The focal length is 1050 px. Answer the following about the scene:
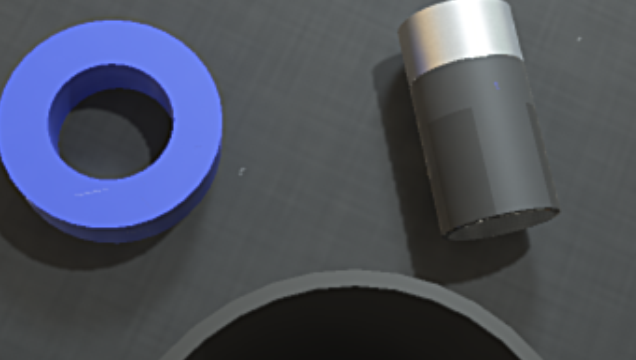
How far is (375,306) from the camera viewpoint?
8.17 inches

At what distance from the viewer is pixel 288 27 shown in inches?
12.26

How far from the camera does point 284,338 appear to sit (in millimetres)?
222

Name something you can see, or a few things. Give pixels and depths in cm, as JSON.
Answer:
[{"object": "battery", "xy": [476, 120], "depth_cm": 27.5}]

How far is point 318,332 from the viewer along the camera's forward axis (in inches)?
8.84

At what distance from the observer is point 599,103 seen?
0.31 metres

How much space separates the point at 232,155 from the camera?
30.0 cm
